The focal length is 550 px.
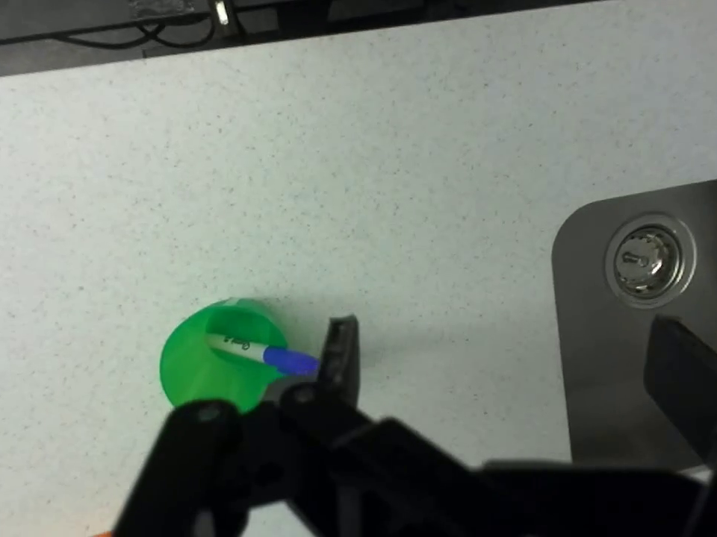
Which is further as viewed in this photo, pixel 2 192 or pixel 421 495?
pixel 2 192

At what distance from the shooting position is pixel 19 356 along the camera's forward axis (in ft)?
1.337

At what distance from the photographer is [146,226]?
40.1 cm

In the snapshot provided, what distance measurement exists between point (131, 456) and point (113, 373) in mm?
68

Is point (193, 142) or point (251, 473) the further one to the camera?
point (193, 142)

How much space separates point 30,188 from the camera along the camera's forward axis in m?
0.388

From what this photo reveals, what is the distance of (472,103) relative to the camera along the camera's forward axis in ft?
1.340

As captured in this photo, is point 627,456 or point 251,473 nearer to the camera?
point 251,473

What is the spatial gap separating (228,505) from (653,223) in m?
0.530

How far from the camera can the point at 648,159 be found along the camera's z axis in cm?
43.1

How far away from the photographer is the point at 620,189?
43.3 cm

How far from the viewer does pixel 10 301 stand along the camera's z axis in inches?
15.75

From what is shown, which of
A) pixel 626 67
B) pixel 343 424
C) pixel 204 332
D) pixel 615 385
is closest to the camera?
pixel 343 424

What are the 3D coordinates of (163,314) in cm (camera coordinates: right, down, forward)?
(-14.3, 3.4, 41.3)

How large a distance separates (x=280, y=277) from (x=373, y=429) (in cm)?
32.7

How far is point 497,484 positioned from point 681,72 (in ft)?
1.485

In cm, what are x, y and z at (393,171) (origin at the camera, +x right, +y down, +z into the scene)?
(2.7, -7.3, 41.2)

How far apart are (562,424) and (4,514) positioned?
446 mm

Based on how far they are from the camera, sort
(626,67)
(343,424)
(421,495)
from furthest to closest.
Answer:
(626,67)
(343,424)
(421,495)

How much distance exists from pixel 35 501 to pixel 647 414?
1.693 ft

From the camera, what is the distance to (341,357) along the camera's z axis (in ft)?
0.437

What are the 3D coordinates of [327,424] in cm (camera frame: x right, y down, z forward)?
(-0.6, 3.0, 10.6)

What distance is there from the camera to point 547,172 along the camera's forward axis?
1.393 ft
